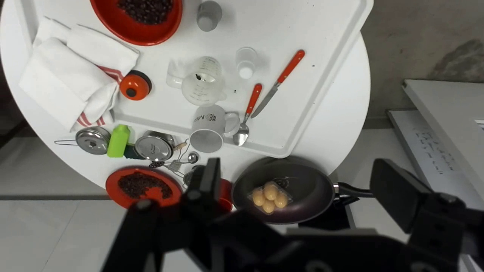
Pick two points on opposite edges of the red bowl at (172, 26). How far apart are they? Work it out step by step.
Physical span ~ 15.0 cm
Opposite edges: (101, 23), (180, 23)
Span in pixels = 180 - 101 = 79 px
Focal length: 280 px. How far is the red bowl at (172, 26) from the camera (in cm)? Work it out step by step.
Distance = focal length * physical span / span in pixels = 280 * 15.0 / 79 = 53.2 cm
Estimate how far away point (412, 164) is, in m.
1.412
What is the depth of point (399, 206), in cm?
13.4
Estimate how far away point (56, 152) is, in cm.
85.9
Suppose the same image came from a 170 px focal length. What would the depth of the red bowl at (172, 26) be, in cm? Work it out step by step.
Distance = focal length * physical span / span in pixels = 170 * 15.0 / 79 = 32.3 cm
